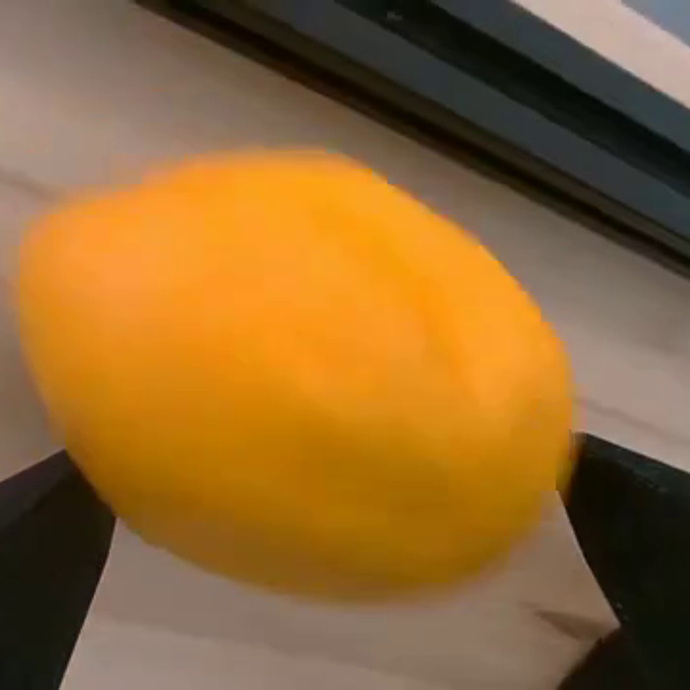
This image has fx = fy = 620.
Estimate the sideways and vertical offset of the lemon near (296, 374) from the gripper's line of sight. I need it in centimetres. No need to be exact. 1 centimeter left, then 2 centimeters up
